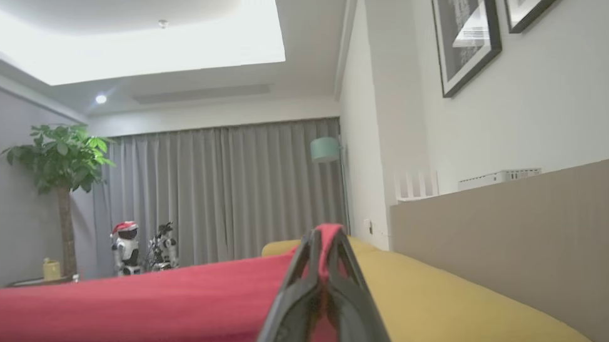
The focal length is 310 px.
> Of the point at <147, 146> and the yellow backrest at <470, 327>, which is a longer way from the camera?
The point at <147, 146>.
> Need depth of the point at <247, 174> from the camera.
12.4 feet.
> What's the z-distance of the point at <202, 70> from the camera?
10.9 feet.
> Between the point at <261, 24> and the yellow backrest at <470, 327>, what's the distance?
8.8 feet.
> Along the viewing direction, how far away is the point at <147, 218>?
12.1 feet.
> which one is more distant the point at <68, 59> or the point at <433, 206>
The point at <68, 59>.
